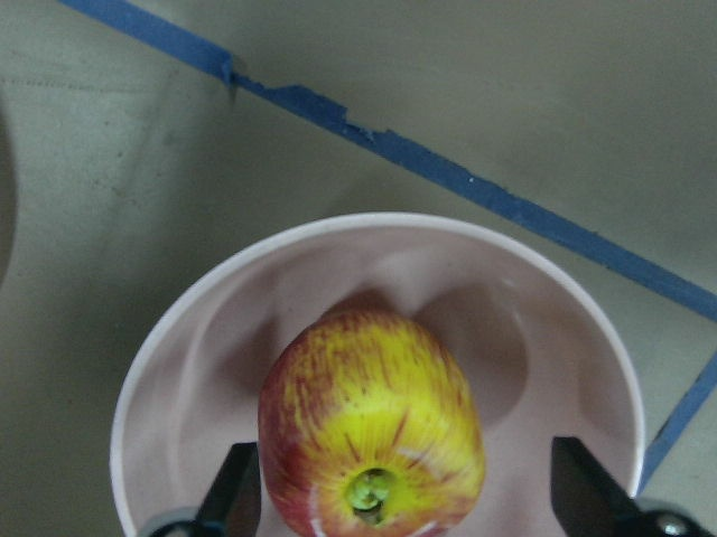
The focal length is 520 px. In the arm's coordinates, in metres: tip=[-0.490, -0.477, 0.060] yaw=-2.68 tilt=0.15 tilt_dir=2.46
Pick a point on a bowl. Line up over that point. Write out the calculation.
Bowl: pixel (541, 355)
Going straight down, the gripper lands at: (401, 455)
Offset right in the image ≈ 0.053 m
Offset up in the image ≈ 0.021 m
Image right, in the arm's axes = (cos(yaw), sin(yaw)) = (cos(-2.68), sin(-2.68)) = (-0.895, -0.445)
Image up, in the arm's axes = (-sin(yaw), cos(yaw)) = (0.445, -0.895)
Move = offset right × image right + offset up × image up = 0.053 × (-0.895, -0.445) + 0.021 × (0.445, -0.895) = (-0.038, -0.042) m
Goal = tip + move = (-0.490, -0.477) + (-0.038, -0.042) = (-0.528, -0.519) m
Length of the move = √((-0.038)² + (-0.042)²) = 0.057 m
Lined up before moving (within 0.02 m)? 0.057 ≥ 0.02, so no
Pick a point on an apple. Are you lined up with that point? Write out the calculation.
Apple: pixel (372, 444)
Going straight down, the gripper lands at: (401, 455)
Offset right in the image ≈ -0.011 m
Offset up in the image ≈ 0.014 m
Image right, in the arm's axes = (cos(yaw), sin(yaw)) = (cos(-2.68), sin(-2.68)) = (-0.895, -0.445)
Image up, in the arm's axes = (-sin(yaw), cos(yaw)) = (0.445, -0.895)
Move = offset right × image right + offset up × image up = -0.011 × (-0.895, -0.445) + 0.014 × (0.445, -0.895) = (0.016, -0.008) m
Goal = tip + move = (-0.490, -0.477) + (0.016, -0.008) = (-0.474, -0.485) m
Length of the move = √(0.016² + (-0.008)²) = 0.018 m
Lined up (within 0.02 m)? 0.018 < 0.02, so yes
